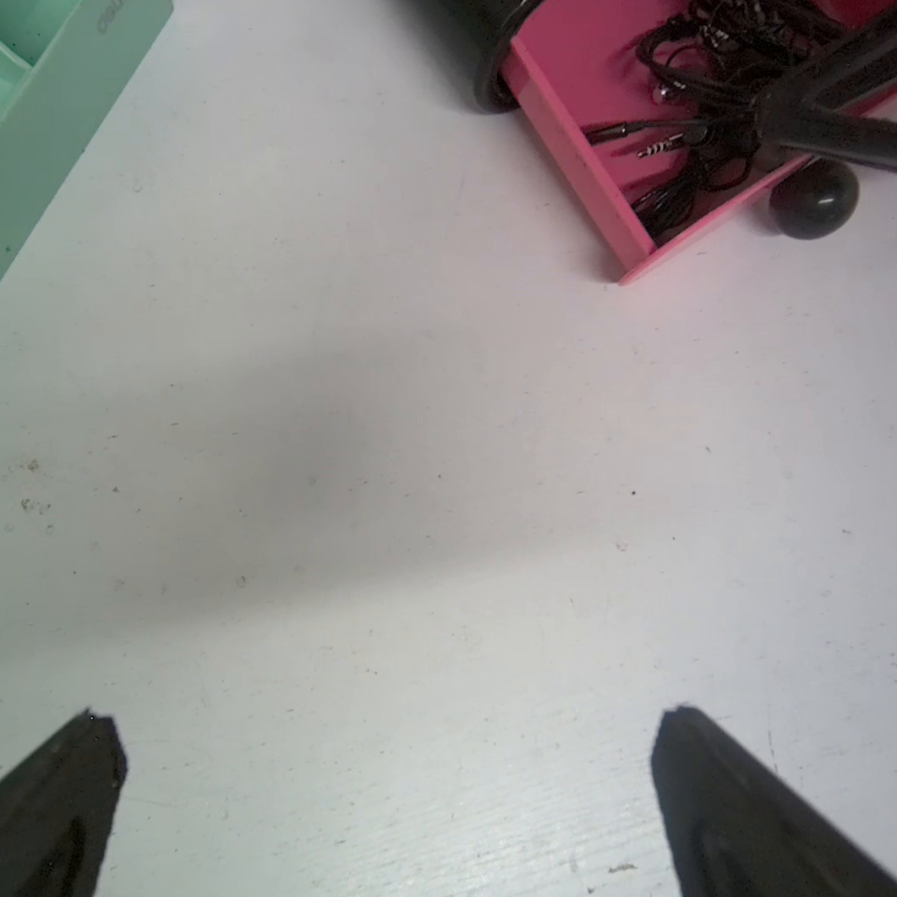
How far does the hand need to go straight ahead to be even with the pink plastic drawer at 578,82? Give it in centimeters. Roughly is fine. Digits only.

24

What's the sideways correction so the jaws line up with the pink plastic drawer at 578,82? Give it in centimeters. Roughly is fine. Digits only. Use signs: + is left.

-9

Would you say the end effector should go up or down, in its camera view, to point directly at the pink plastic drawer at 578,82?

up

